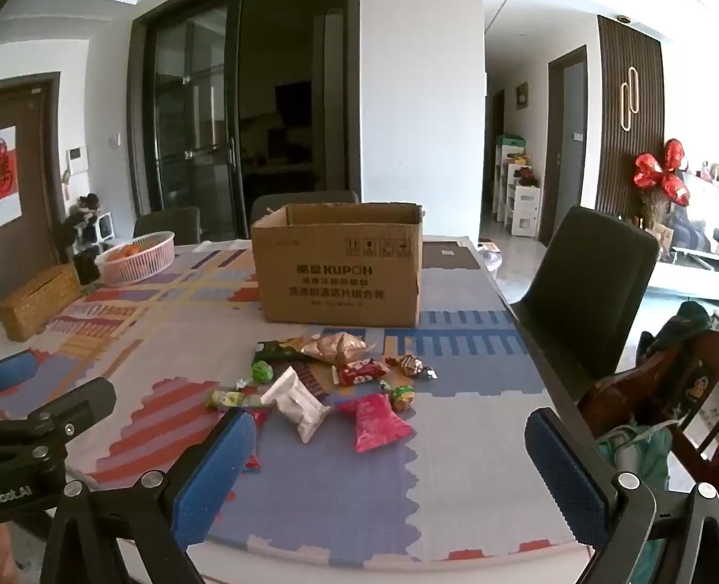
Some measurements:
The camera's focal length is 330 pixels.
I'd like the distance from the camera to the point at [553, 445]. Report lengths in centimetres.
=> 7.6 cm
Order the point at [323, 150] and the point at [155, 441] by distance to the camera: which is closest?
=> the point at [155, 441]
Compare the depth of the point at [400, 347] and the point at [430, 106]. Which is farther?
=> the point at [430, 106]
What distance separates the point at [330, 195] from the camera in centimetres?
=> 104.4 cm
